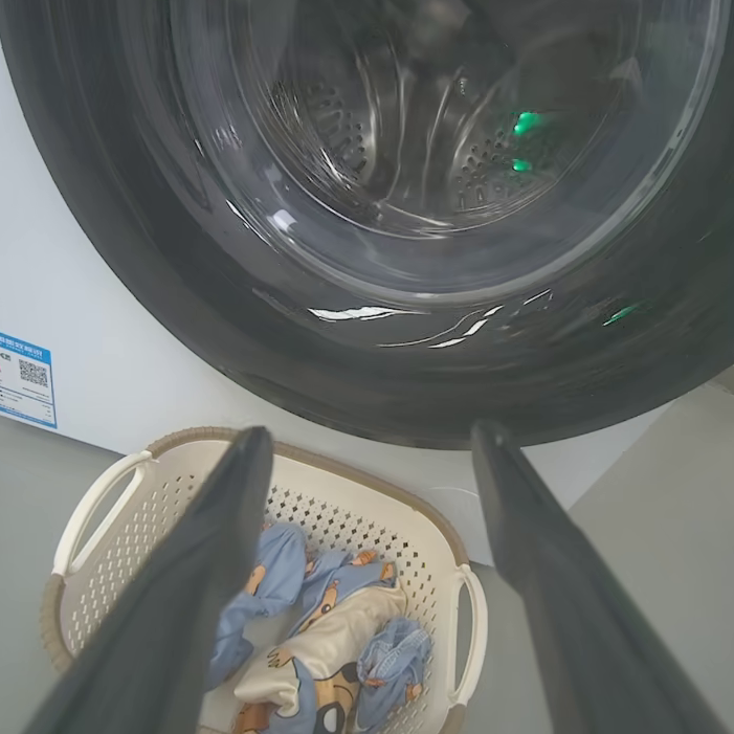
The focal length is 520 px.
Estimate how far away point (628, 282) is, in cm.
33.9
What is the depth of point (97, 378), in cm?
47.8
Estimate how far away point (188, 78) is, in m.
0.327
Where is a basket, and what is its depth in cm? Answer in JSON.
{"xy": [351, 510], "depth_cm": 50.3}
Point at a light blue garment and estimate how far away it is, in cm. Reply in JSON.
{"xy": [393, 659], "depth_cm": 39.7}
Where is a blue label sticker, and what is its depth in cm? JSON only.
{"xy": [16, 360], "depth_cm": 47.2}
